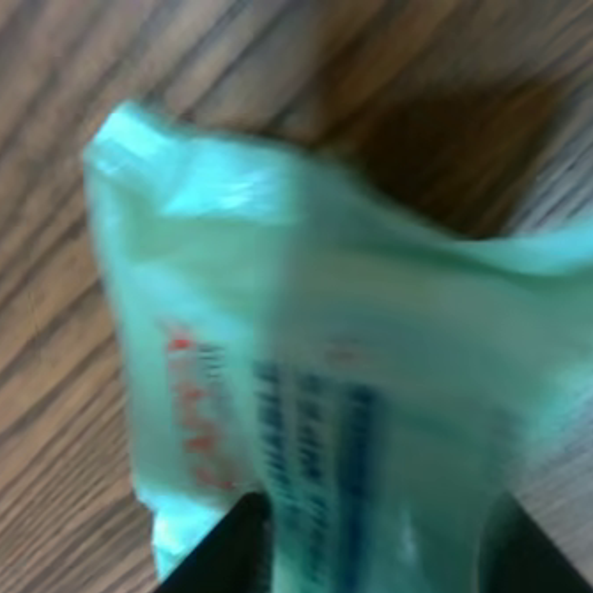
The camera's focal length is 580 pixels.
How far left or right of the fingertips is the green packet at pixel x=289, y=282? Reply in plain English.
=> The sideways correction needed to align the end effector with the green packet at pixel x=289, y=282 is 0.012 metres left.
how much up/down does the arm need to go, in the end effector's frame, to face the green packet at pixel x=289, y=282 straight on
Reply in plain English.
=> In end-effector coordinates, the vertical delta from the gripper's pointing axis to the green packet at pixel x=289, y=282 is 0.037 metres up.
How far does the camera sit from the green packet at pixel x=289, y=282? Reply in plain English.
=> The z-distance from the camera to the green packet at pixel x=289, y=282 is 0.093 metres.
